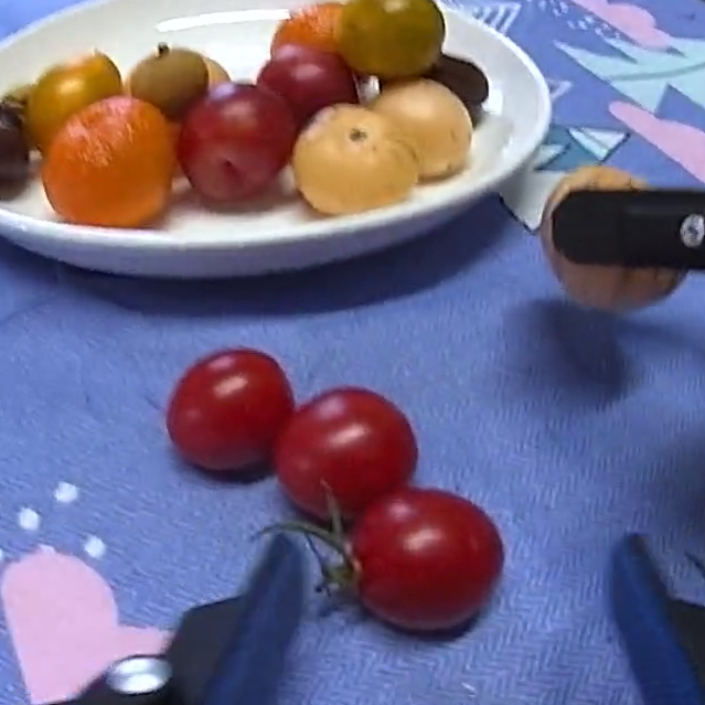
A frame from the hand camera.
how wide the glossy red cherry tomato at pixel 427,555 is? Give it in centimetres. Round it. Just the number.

3

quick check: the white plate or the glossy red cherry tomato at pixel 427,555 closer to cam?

glossy red cherry tomato

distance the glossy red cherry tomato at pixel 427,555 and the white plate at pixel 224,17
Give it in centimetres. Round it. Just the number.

31

